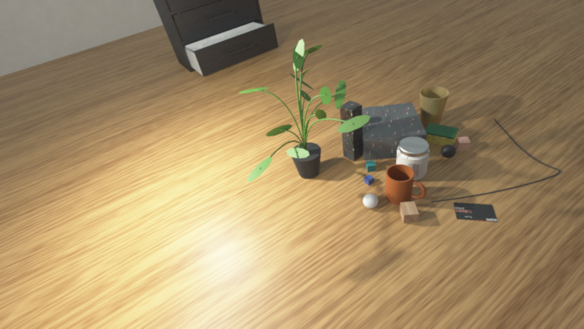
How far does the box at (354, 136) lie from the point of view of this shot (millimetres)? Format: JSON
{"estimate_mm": 887}

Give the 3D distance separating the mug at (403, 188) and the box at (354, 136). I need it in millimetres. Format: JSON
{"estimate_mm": 219}

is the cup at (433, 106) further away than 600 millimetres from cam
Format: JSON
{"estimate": true}

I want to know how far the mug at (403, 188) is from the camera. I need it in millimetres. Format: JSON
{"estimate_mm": 746}

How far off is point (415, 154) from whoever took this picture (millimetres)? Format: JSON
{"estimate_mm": 780}

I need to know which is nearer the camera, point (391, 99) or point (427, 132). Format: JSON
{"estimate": "point (427, 132)"}

